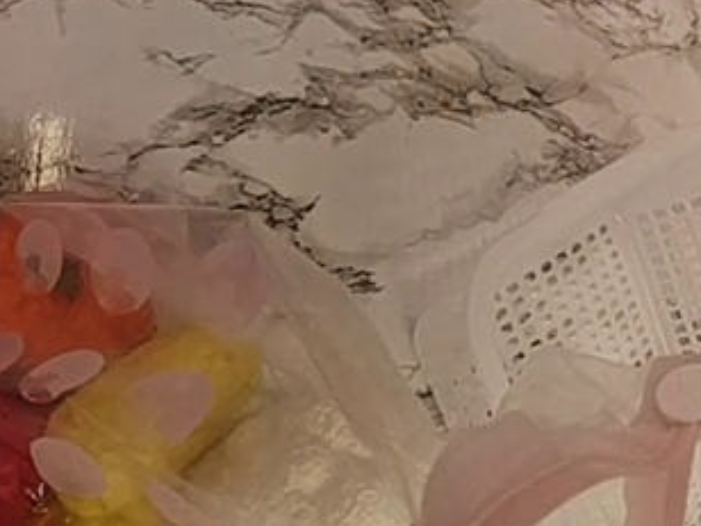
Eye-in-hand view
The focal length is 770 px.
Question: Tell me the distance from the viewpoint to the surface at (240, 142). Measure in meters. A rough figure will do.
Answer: 0.38 m

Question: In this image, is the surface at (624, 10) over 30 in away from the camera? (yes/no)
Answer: no

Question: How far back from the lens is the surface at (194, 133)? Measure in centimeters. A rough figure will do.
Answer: 36 cm

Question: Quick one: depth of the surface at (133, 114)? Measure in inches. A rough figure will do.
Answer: 14 in

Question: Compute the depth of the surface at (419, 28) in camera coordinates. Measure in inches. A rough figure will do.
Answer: 17 in

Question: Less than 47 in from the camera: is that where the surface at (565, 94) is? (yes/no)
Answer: yes

